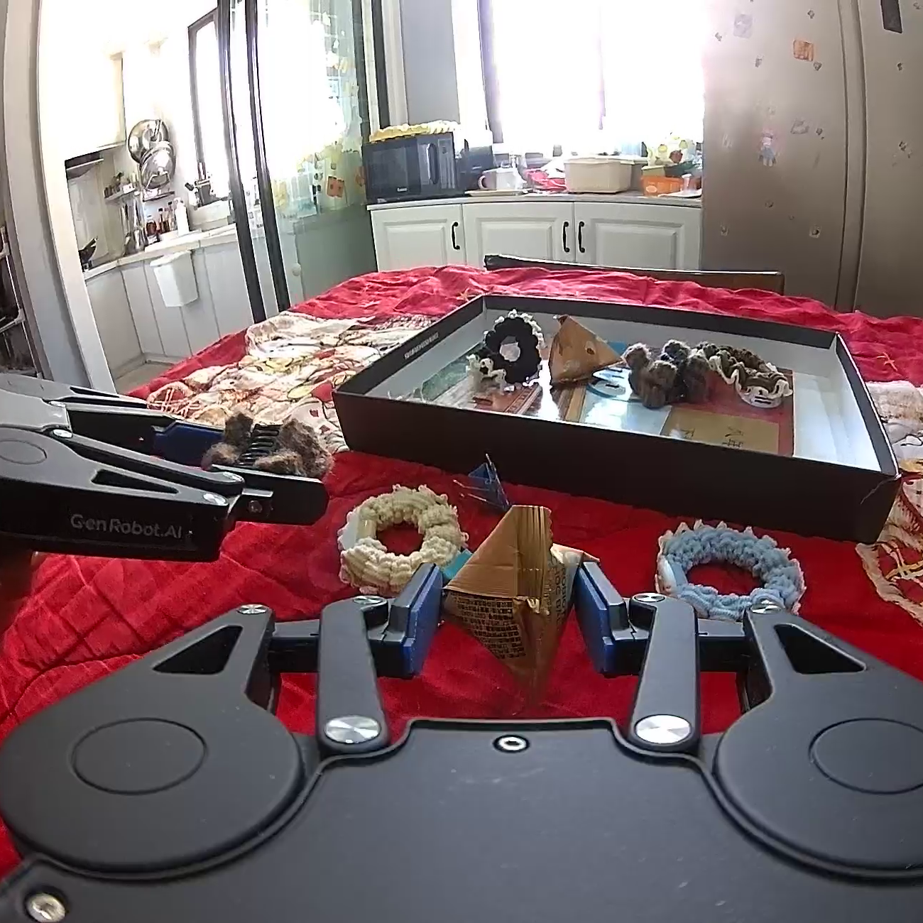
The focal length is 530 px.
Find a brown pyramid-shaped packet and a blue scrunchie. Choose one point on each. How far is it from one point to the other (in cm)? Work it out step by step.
Brown pyramid-shaped packet: at (578, 353), depth ≈ 36.7 cm
Blue scrunchie: at (684, 549), depth ≈ 21.6 cm
Offset across the image ≈ 11.3 cm
Depth offset = 36.7 - 21.6 = 15.1 cm
Straight-line distance = sqrt(offset across the image^2 + depth offset^2) = sqrt(11.3^2 + 15.1^2) = 18.9 cm
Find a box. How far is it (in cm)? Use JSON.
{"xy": [838, 482], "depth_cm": 20.8}
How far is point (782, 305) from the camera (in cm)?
53.5
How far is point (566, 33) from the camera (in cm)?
174.7
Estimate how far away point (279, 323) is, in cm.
57.0
